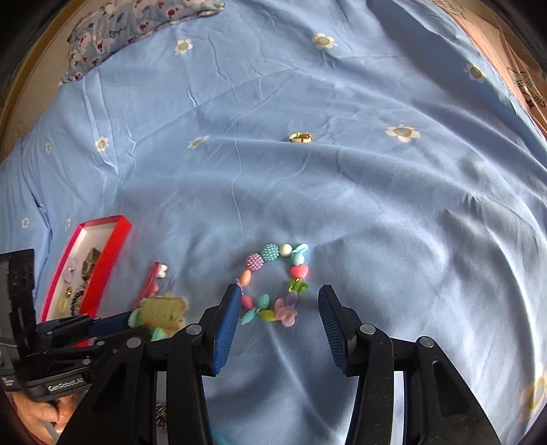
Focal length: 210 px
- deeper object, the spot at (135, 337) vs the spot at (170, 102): The spot at (170, 102).
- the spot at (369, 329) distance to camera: 0.074 m.
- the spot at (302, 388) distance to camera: 0.093 m.
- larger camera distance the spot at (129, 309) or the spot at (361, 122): The spot at (361, 122).
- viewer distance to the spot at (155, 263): 0.192 m.
